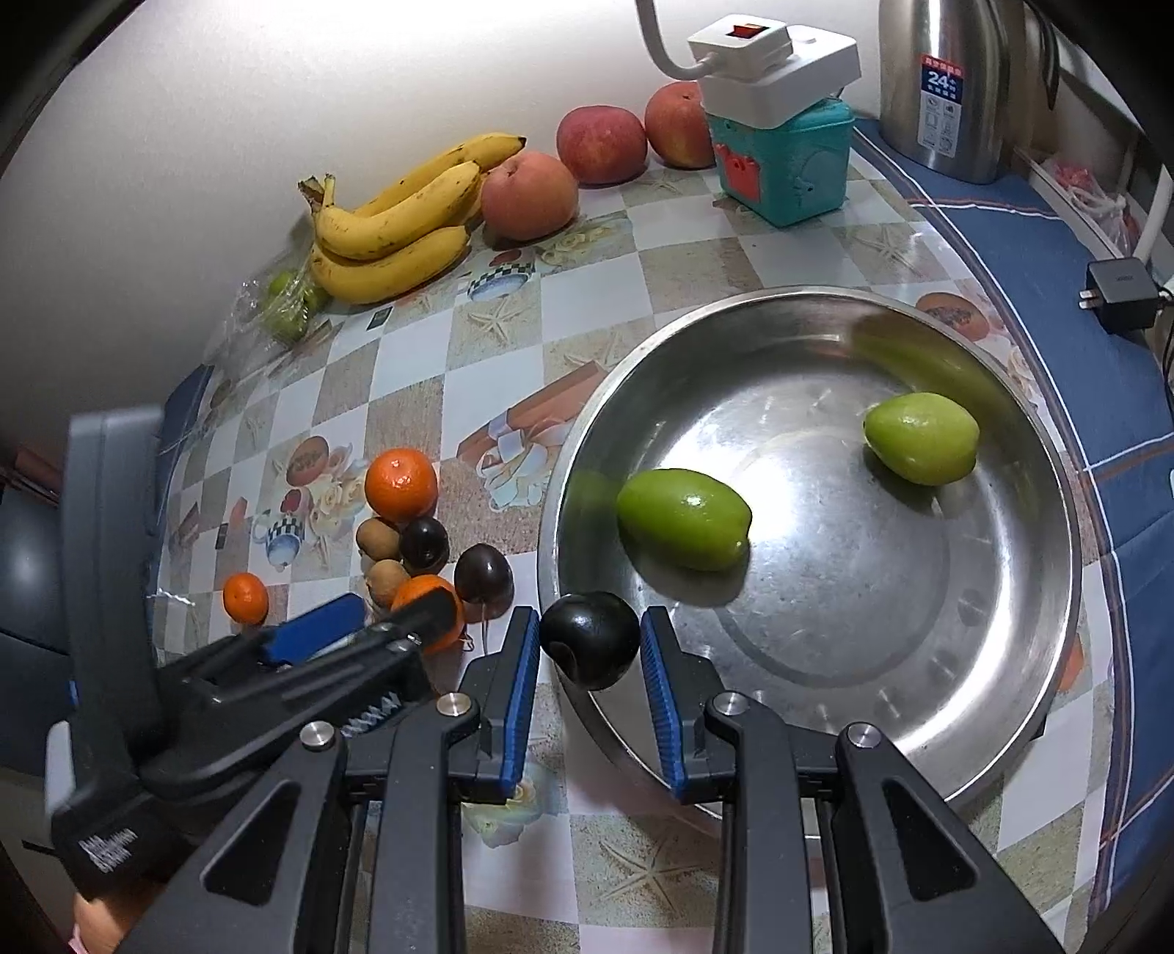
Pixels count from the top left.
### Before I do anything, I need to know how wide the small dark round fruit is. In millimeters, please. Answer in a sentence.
My estimate is 26 mm.

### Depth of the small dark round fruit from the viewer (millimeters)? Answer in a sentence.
It's about 117 mm away.

